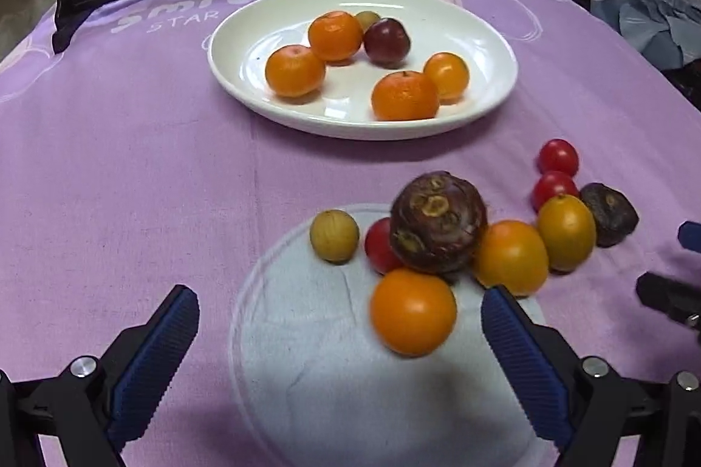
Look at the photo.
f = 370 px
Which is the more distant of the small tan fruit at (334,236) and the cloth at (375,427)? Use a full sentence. Of the small tan fruit at (334,236) and the cloth at (375,427), the one with the larger depth is the small tan fruit.
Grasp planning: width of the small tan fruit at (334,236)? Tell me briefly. The width of the small tan fruit at (334,236) is 0.025m.
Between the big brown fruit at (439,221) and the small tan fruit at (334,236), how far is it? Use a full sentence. Going straight from the small tan fruit at (334,236) to the big brown fruit at (439,221) covers 0.056m.
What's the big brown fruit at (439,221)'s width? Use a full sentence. The true width of the big brown fruit at (439,221) is 0.040m.
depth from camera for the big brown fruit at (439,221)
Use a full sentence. As far as I can tell, the big brown fruit at (439,221) is 0.144m from the camera.
